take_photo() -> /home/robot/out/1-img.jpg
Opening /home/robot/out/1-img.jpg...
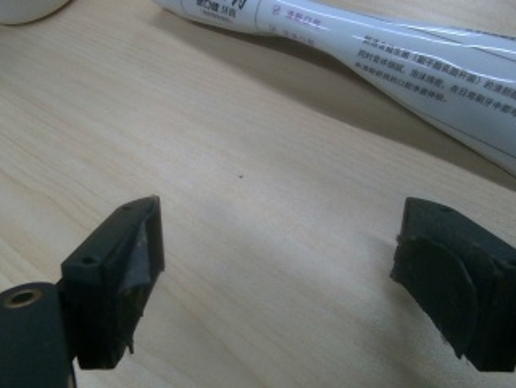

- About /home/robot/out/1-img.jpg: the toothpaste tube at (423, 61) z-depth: 11 cm.
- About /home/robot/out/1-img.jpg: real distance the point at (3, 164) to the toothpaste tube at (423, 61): 17 cm.
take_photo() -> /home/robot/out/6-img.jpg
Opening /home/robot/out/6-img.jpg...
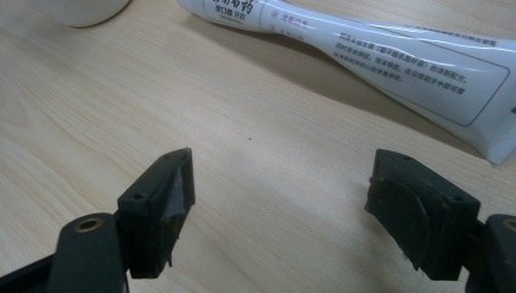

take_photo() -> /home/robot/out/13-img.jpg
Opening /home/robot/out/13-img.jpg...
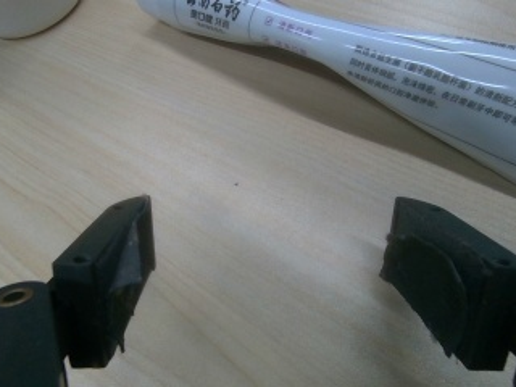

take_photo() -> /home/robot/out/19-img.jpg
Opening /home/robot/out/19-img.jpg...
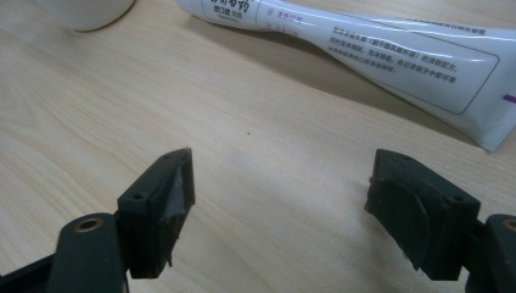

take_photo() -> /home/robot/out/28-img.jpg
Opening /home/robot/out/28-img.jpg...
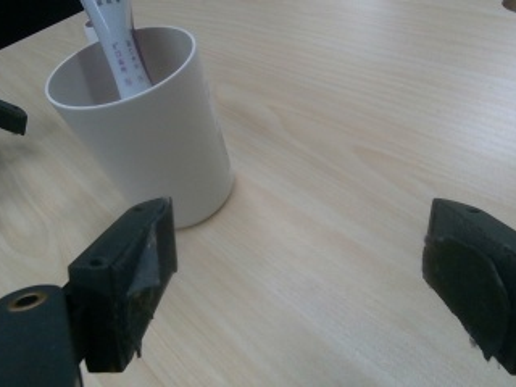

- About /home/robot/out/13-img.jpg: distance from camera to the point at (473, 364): 7 cm.
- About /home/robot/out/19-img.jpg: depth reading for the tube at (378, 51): 11 cm.
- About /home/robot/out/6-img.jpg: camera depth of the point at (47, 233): 13 cm.
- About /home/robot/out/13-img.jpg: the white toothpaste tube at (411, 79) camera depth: 12 cm.
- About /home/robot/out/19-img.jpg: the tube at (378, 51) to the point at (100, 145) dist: 16 cm.
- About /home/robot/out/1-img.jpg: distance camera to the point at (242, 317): 11 cm.
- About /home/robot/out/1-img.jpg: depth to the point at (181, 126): 15 cm.
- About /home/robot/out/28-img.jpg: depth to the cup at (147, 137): 17 cm.
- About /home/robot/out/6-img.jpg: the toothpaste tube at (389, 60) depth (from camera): 11 cm.
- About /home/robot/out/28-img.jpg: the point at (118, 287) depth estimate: 7 cm.
